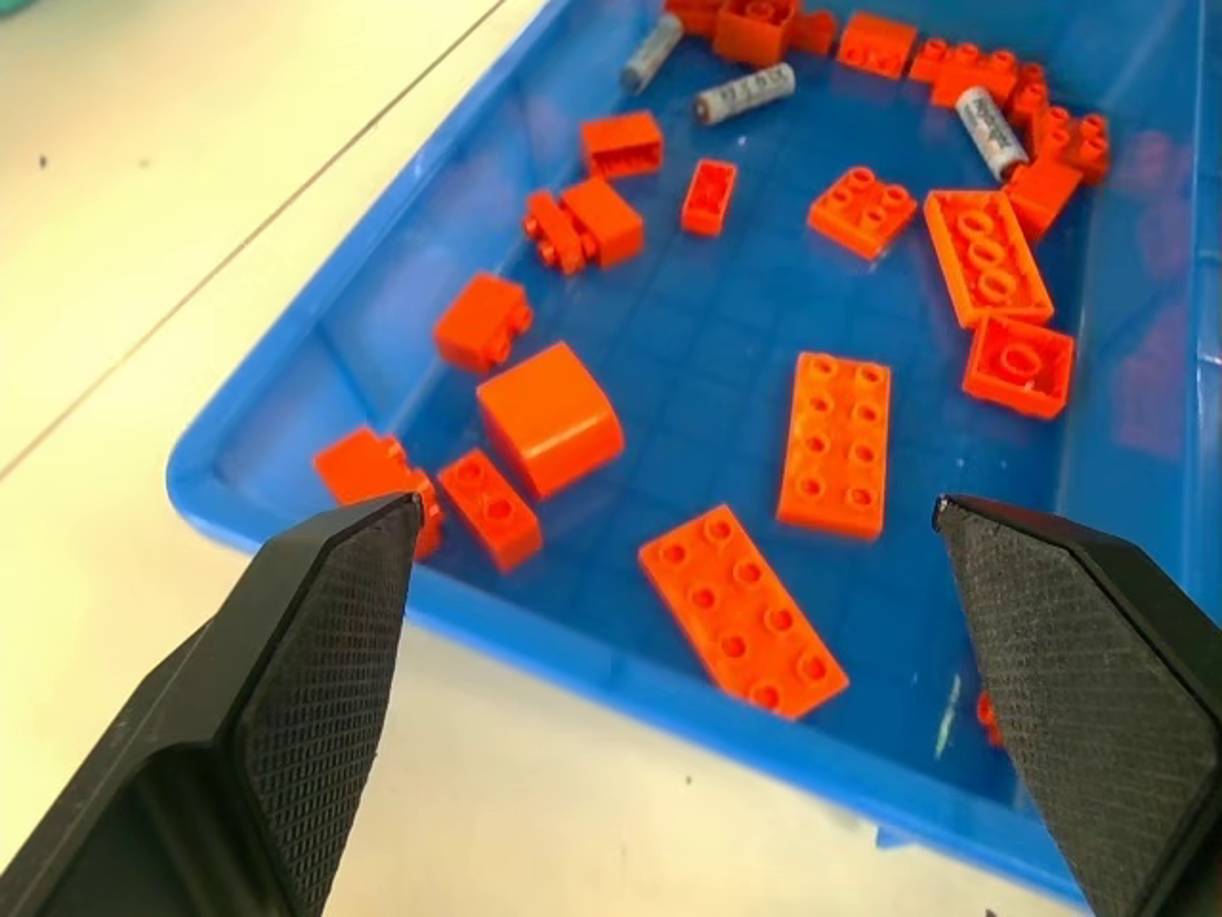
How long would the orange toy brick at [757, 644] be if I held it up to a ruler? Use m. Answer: Around 0.059 metres
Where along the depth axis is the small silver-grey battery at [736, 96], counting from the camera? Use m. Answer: Around 0.315 metres
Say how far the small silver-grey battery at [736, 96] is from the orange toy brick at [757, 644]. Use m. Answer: Around 0.233 metres
